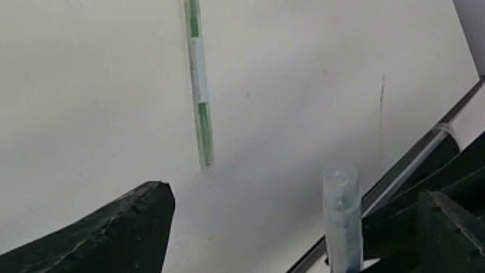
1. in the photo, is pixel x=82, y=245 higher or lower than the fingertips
In the photo, pixel x=82, y=245 appears lower than the fingertips.
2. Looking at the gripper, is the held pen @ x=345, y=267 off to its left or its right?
For the held pen @ x=345, y=267, it's right.
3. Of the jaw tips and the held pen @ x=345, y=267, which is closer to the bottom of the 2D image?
The held pen @ x=345, y=267 is nearer the bottom of the 2D image than the jaw tips.
